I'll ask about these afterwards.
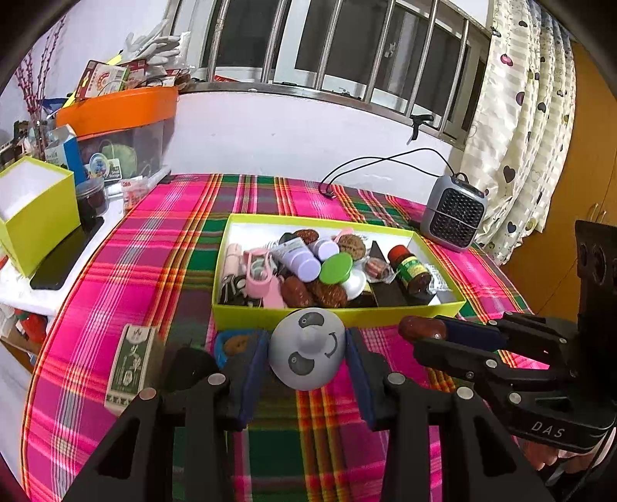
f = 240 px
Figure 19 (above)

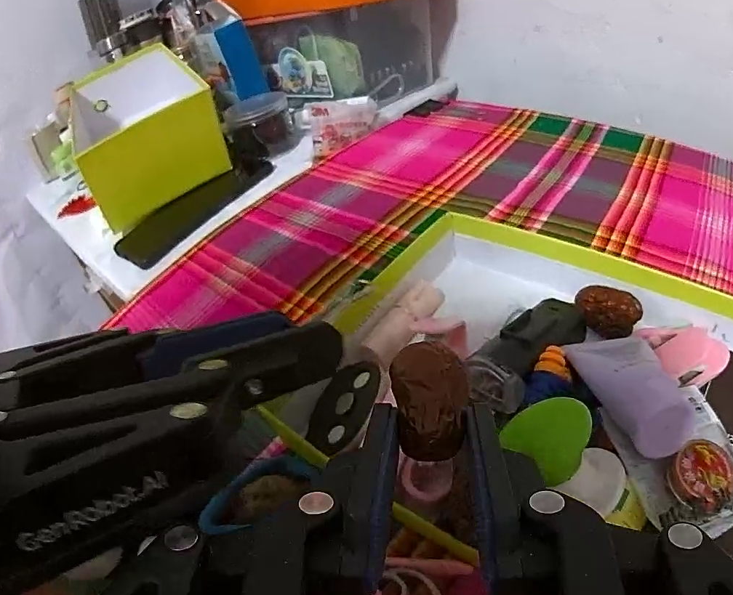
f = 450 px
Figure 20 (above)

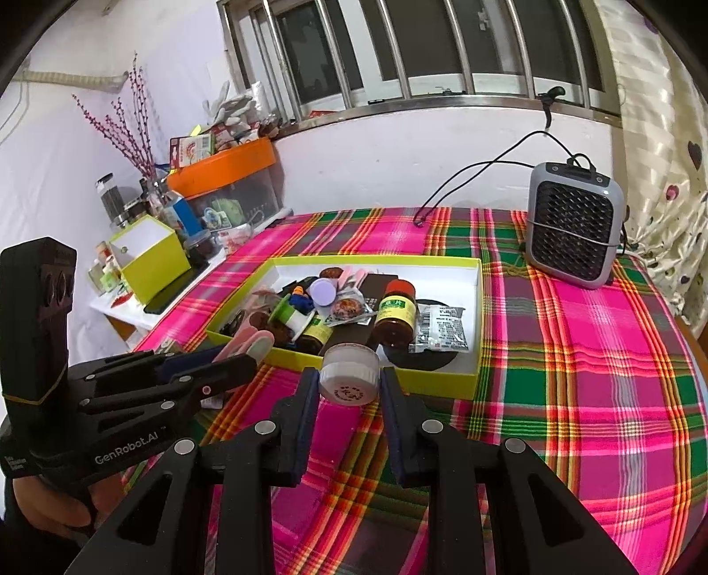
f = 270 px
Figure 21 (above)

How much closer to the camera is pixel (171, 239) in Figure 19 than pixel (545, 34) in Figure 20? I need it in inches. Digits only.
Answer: 6.8
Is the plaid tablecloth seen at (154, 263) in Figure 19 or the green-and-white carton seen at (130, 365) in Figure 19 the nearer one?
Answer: green-and-white carton
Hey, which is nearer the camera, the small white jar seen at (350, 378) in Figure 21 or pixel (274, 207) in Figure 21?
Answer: small white jar seen at (350, 378) in Figure 21
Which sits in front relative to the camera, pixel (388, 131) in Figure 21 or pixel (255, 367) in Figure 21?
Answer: pixel (255, 367) in Figure 21
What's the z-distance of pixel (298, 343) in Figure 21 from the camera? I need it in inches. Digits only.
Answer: 9.4
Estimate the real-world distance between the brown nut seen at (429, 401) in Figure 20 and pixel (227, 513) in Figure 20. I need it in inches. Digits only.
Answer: 3.9
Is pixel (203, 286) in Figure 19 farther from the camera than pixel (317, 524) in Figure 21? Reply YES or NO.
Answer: YES.
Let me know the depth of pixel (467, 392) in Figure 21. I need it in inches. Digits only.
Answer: 7.1
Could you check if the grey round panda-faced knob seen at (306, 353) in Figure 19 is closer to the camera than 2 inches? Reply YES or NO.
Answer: NO.
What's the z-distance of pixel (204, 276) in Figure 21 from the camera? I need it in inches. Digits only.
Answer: 19.0
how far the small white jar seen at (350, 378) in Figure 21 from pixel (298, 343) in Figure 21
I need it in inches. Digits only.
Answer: 5.4
